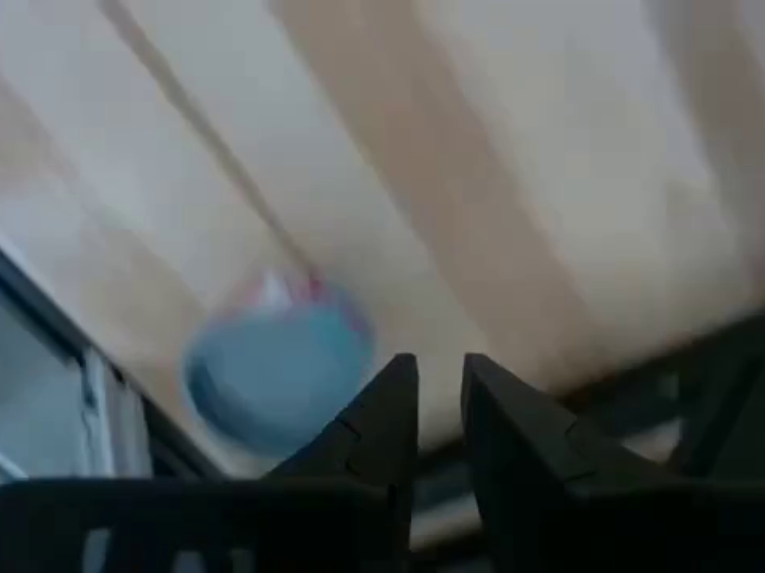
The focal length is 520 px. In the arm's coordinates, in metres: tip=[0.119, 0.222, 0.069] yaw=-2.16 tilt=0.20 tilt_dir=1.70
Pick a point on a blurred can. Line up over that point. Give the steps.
Blurred can: pixel (274, 370)
Spot straight below the gripper: (459, 227)
Error right in the picture ≈ -0.076 m
Error up in the picture ≈ -0.071 m
Picture right, in the arm's axes = (cos(yaw), sin(yaw)) = (cos(-2.16), sin(-2.16)) = (-0.556, -0.831)
Picture up, in the arm's axes = (-sin(yaw), cos(yaw)) = (0.831, -0.556)
Move = error right × picture right + error up × picture up = -0.076 × (-0.556, -0.831) + (-0.071) × (0.831, -0.556) = (-0.017, 0.103) m
Goal = tip + move = (0.119, 0.222) + (-0.017, 0.103) = (0.102, 0.325) m
Distance to move = √((-0.017)² + 0.103²) = 0.104 m
Already lined up (within 0.02 m)? 0.104 ≥ 0.02, so no
